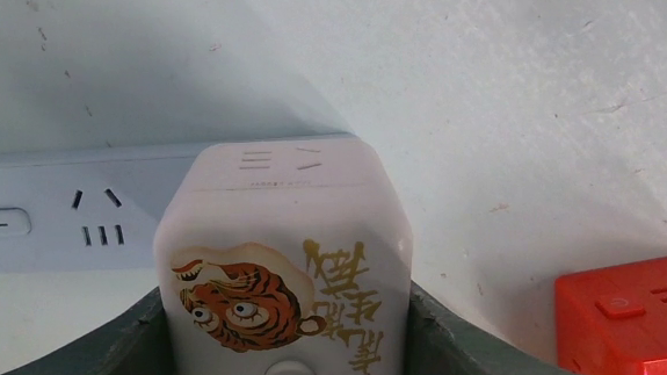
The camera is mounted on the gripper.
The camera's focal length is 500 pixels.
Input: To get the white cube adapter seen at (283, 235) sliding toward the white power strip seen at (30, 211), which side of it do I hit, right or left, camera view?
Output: right
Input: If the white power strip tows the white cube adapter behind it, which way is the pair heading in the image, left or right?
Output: left
